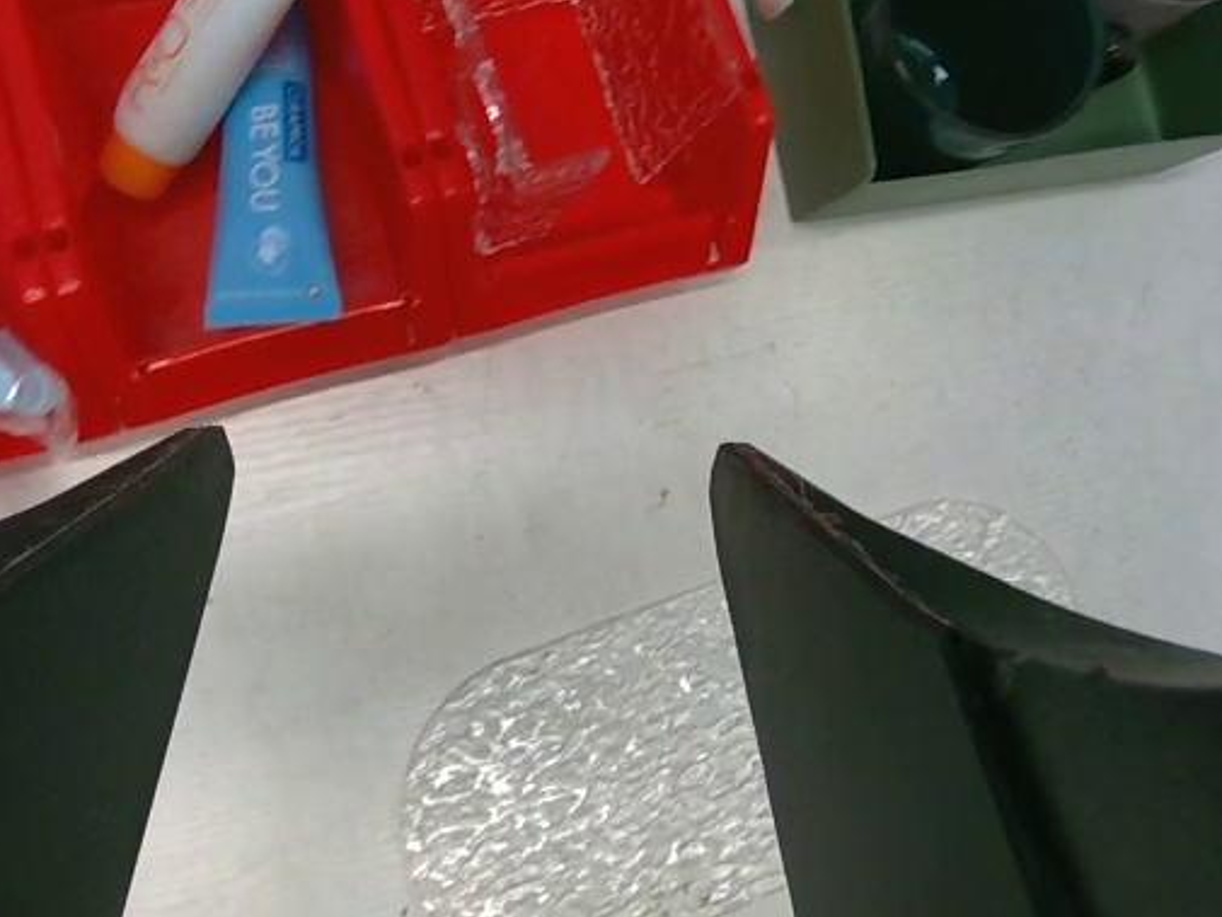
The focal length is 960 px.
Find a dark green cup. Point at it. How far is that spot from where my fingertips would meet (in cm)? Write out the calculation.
Where the fingertips would meet: pixel (466, 459), depth ≈ 14.9 cm
Dark green cup: pixel (983, 37), depth ≈ 38.4 cm
Forward = object depth - fingertip depth = 38.4 - 14.9 = 23.5 cm
Right of the fingertips ≈ 20.3 cm
Down from the fingertips ≈ -14.4 cm
Distance = √(forward² + right² + down²) = √(23.5² + 20.3² + (-14.4)²) = 34.2 cm
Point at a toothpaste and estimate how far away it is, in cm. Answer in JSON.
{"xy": [274, 267], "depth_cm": 32.6}
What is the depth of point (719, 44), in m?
0.32
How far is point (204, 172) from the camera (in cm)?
36.5
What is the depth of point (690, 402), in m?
0.39
